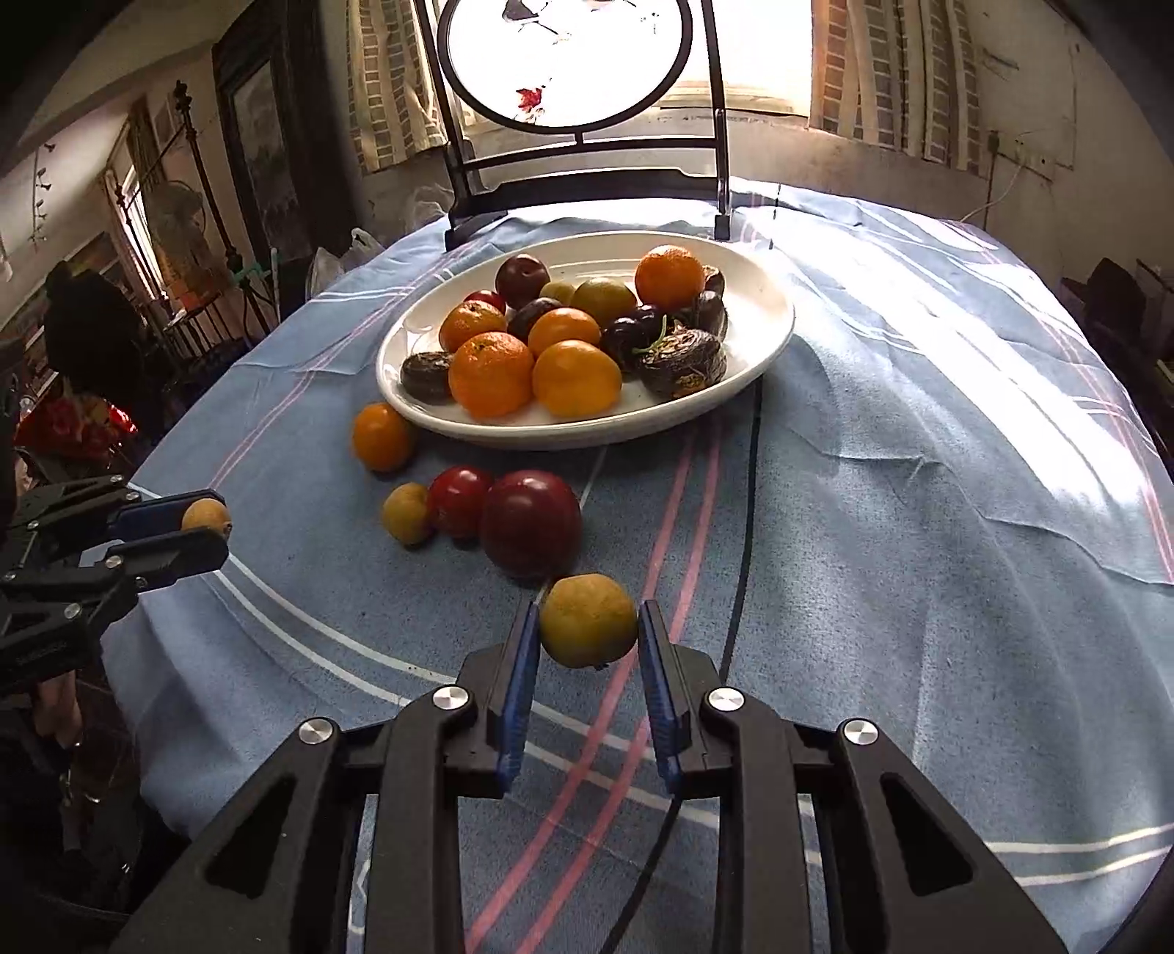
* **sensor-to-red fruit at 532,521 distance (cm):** 15.0
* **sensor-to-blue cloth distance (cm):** 13.6
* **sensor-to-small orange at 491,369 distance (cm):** 20.8
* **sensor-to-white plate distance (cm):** 24.5
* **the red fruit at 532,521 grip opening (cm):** 3.6
